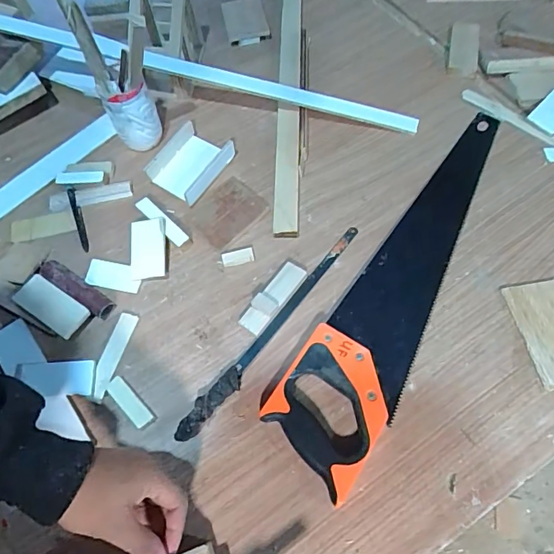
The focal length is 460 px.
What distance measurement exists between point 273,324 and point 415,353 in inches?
6.24

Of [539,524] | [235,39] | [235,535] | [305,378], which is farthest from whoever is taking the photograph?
[539,524]

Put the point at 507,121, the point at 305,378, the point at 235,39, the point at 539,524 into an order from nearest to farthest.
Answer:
the point at 305,378
the point at 507,121
the point at 235,39
the point at 539,524

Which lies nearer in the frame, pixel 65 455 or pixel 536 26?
pixel 65 455

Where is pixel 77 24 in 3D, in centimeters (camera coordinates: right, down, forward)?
(-23.6, -29.8, 54.7)

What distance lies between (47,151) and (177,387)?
408 mm

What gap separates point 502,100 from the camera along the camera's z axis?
26.01 inches

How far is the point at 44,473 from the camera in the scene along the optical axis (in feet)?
1.102

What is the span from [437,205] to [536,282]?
0.147 meters

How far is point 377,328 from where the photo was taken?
0.508 metres

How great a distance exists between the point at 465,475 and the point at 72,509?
35.7 centimetres

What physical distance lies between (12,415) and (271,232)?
342mm

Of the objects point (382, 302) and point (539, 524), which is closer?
point (382, 302)

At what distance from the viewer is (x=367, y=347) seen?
499mm

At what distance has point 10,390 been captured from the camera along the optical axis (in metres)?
0.368

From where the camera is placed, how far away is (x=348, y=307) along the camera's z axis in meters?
0.527

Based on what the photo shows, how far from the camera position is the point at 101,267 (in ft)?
1.901

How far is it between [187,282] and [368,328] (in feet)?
0.733

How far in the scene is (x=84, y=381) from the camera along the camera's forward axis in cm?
51.2

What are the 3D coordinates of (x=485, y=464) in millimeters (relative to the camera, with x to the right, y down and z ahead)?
(207, 187, 461)

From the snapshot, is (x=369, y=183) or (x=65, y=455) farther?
(x=369, y=183)

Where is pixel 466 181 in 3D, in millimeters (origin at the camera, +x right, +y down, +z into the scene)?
(247, -125, 606)

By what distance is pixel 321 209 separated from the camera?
60.0 centimetres
